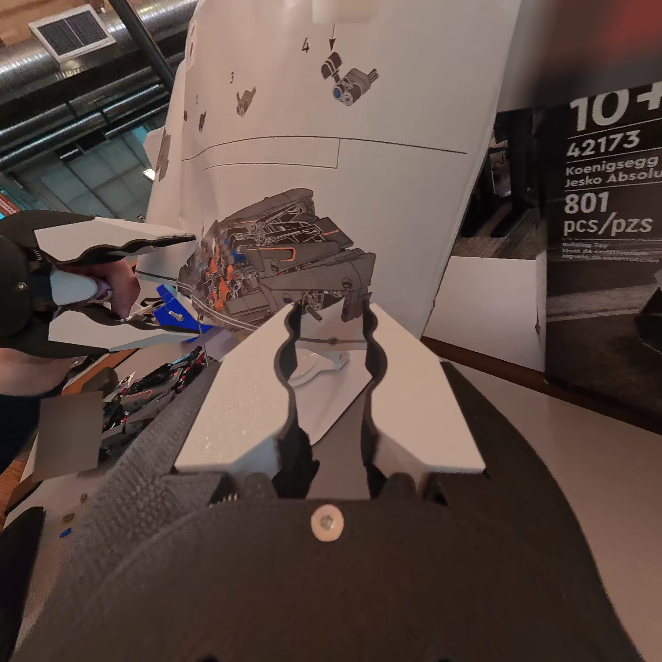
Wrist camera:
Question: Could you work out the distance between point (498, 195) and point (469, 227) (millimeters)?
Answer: Around 312 millimeters.

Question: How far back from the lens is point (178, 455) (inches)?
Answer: Somewhere near 2.5 inches.

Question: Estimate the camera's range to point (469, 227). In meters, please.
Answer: Looks like 1.831 meters.

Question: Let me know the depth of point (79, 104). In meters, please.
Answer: 4.286 meters, roughly.

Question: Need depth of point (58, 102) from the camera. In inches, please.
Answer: Roughly 159.6 inches from the viewpoint.

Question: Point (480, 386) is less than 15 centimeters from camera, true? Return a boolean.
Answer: False

